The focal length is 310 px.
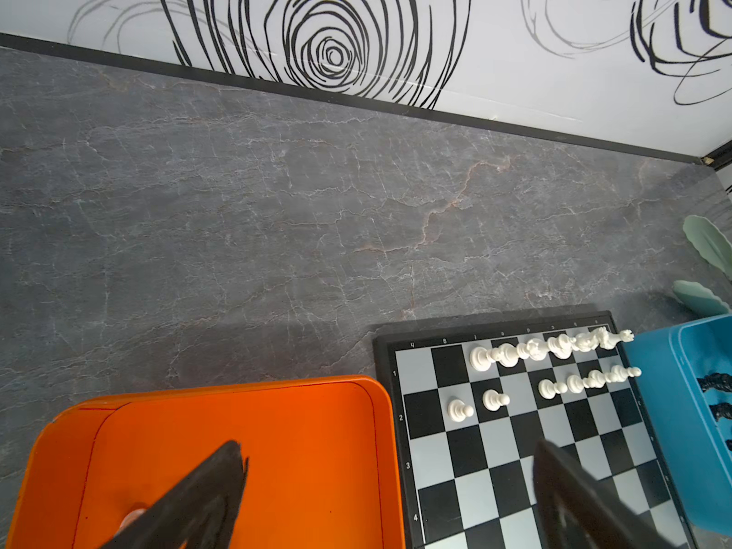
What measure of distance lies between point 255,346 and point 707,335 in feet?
1.82

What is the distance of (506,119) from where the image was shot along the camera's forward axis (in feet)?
1.48

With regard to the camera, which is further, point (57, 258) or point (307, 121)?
point (307, 121)

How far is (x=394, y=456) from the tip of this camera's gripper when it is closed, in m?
0.11

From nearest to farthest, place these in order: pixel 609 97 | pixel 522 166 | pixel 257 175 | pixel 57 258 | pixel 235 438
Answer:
pixel 235 438 → pixel 57 258 → pixel 257 175 → pixel 522 166 → pixel 609 97

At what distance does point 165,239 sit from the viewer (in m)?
0.26

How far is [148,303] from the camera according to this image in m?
0.24

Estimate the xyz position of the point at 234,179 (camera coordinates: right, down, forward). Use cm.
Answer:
(-12.0, -8.2, 29.8)

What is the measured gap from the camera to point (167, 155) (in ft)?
0.95

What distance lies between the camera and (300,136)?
33.3 centimetres

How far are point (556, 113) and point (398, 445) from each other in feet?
1.63

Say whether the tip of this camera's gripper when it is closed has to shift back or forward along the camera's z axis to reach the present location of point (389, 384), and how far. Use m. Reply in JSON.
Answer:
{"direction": "forward", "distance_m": 0.153}

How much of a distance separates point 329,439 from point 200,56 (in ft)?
1.27

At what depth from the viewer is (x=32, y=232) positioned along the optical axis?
0.24 meters

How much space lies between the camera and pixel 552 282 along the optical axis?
0.34 m

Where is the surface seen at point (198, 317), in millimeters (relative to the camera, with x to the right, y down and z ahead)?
(-128, 31, 249)

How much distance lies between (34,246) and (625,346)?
54.4cm

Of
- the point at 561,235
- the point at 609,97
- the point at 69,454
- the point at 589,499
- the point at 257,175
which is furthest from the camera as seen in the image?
the point at 609,97

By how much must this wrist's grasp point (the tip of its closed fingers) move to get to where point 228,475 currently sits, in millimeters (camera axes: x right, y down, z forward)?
(-45, 0, -5)

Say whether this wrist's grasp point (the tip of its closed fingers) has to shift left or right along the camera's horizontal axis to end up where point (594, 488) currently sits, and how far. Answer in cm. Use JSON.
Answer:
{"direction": "right", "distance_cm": 4.6}

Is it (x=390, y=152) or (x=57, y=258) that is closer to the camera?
(x=57, y=258)

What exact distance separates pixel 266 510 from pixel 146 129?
1.022 ft

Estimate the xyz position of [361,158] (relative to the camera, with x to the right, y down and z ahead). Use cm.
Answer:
(-0.4, -11.9, 34.1)

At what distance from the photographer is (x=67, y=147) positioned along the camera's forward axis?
10.76 inches

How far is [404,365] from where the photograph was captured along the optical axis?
25.3cm

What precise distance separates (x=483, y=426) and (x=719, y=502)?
235 millimetres

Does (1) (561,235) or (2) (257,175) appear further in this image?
(1) (561,235)
